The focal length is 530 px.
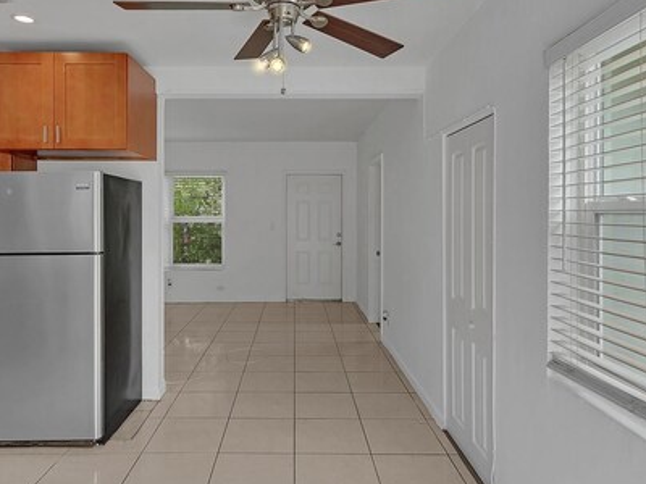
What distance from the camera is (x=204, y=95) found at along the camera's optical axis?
12.7 feet

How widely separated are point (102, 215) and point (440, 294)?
2203 millimetres

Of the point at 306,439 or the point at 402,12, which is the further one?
the point at 306,439

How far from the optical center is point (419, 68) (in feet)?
13.0

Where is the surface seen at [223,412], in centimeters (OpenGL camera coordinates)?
(-71, -120, -376)

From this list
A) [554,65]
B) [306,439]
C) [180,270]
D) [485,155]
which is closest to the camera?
[554,65]

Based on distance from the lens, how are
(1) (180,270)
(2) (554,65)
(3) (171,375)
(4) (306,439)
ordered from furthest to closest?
(1) (180,270) > (3) (171,375) > (4) (306,439) > (2) (554,65)

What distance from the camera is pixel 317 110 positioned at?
550cm

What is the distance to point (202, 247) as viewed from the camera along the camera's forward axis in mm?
7994

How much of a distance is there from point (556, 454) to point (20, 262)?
9.26ft

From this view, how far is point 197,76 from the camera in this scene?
380 centimetres

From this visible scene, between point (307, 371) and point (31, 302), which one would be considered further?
point (307, 371)

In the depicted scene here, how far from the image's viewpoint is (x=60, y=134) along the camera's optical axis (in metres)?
3.14

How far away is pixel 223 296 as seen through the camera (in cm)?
797

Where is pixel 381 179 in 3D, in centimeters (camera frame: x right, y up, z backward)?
(60, 66, -566)

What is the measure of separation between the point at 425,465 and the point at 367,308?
3907 mm

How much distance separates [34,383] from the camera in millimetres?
3020

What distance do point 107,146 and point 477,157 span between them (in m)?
2.19

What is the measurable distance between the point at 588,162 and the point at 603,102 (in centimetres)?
21

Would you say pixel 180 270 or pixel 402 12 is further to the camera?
pixel 180 270

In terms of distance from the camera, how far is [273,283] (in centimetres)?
805

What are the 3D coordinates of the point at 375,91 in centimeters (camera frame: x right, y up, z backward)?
(38, 113, -397)

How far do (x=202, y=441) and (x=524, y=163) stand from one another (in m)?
2.42
